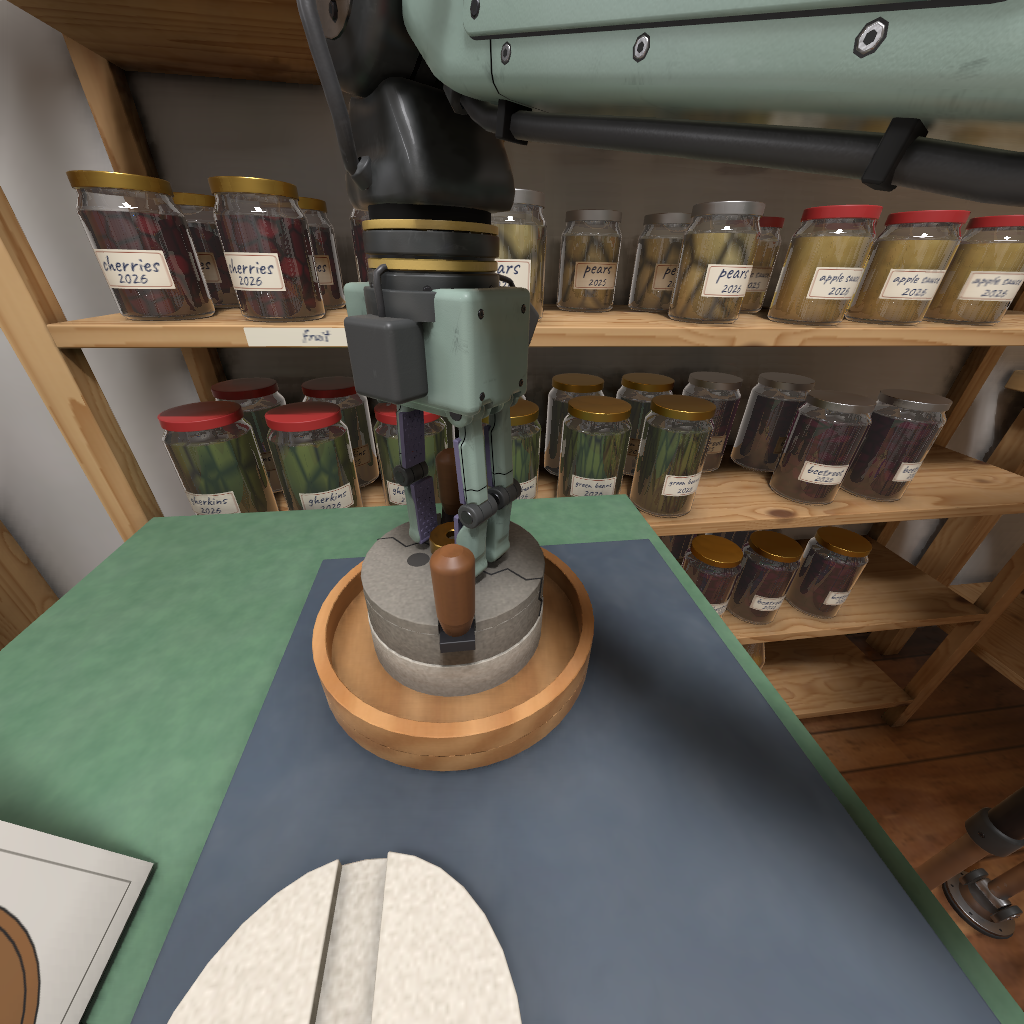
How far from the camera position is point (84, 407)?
441mm

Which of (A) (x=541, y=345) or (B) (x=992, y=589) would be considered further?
(B) (x=992, y=589)

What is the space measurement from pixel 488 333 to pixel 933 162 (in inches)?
5.69

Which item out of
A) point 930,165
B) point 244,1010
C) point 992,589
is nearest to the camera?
point 930,165

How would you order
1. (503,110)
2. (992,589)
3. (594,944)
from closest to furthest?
(503,110)
(594,944)
(992,589)

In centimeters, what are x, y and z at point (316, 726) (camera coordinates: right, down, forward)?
(-13.1, 14.4, 27.5)

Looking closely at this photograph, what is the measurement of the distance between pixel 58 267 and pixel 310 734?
0.820m

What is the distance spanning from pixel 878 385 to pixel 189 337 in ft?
4.054

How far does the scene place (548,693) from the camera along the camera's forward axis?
255 millimetres

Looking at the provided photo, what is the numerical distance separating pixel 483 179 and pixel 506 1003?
12.56 inches

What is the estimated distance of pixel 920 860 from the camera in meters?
0.849

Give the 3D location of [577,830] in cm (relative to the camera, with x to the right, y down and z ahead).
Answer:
(3.6, 17.7, 22.8)

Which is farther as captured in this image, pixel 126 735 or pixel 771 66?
pixel 126 735

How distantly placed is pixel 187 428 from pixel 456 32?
531 mm

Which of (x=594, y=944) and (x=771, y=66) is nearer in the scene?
(x=771, y=66)

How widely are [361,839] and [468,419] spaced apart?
0.232 metres

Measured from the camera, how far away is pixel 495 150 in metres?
0.173

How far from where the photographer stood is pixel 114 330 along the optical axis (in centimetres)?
40.9

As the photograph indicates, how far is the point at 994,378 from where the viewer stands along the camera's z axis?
0.930 metres

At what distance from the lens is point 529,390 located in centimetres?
80.2

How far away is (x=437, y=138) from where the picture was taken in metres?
0.156

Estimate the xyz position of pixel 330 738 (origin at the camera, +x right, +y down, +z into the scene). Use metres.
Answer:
(-0.119, 0.148, 0.269)

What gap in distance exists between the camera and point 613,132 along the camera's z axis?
0.106 m
